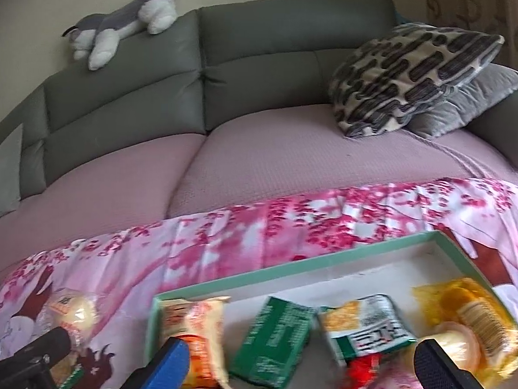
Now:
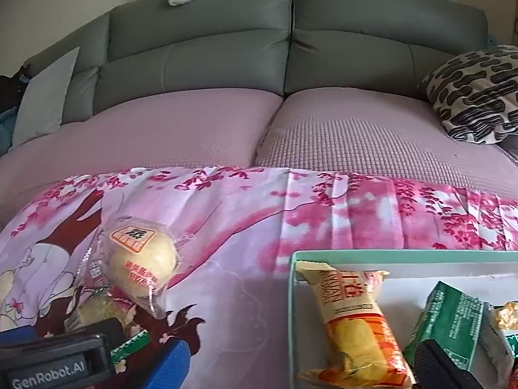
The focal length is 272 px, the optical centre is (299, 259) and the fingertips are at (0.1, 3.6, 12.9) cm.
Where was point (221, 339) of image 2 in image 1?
[124, 365]
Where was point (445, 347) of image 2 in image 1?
[261, 355]
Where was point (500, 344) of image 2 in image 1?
[328, 346]
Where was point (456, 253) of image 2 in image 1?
[307, 262]
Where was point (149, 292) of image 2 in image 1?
[76, 340]
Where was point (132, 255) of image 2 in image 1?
[63, 316]
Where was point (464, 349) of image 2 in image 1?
[282, 355]
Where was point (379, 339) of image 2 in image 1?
[191, 354]
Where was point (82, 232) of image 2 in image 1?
[40, 303]
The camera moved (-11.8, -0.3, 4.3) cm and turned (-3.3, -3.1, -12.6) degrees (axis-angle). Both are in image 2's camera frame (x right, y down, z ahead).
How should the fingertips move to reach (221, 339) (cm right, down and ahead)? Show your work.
In image 1: (124, 365)
Lens distortion: too large to triangulate
Depth ≈ 17.4 cm
Right of the camera ≈ -5.3 cm
Down from the camera ≈ 5.4 cm
From the fingertips = (right, down, depth) - fingertips = (-5.3, 5.4, 17.4) - (0.1, 3.6, 12.9) = (-5.4, 1.8, 4.5) cm
Between the fingers? no
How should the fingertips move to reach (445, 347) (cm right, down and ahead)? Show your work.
In image 1: (261, 355)
Lens distortion: too large to triangulate
Depth ≈ 14.3 cm
Right of the camera ≈ 8.9 cm
Down from the camera ≈ 5.3 cm
From the fingertips = (right, down, depth) - fingertips = (8.9, 5.3, 14.3) - (0.1, 3.6, 12.9) = (8.8, 1.7, 1.4) cm
Between the fingers? no
